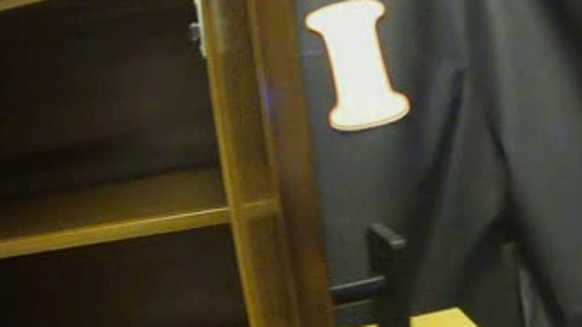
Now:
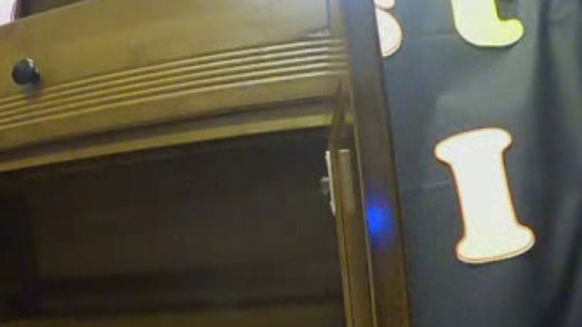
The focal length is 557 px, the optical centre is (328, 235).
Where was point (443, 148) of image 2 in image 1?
[315, 18]
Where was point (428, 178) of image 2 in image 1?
[296, 52]
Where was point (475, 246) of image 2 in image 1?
[348, 113]
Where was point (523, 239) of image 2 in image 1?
[398, 106]
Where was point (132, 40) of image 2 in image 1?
out of view
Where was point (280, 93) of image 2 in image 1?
out of view
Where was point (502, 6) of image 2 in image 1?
out of view
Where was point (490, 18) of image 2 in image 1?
out of view
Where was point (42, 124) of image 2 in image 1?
out of view
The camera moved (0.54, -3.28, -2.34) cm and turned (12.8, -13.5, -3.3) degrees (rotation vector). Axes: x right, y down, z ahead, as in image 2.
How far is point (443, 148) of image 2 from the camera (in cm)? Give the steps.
Match in image 1: (315, 18)
Lens distortion: too large to triangulate
Depth by eye ~ 114.4 cm
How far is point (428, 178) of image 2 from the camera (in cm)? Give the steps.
Match in image 1: (296, 52)
Lens distortion: too large to triangulate
Depth by eye ~ 113.3 cm
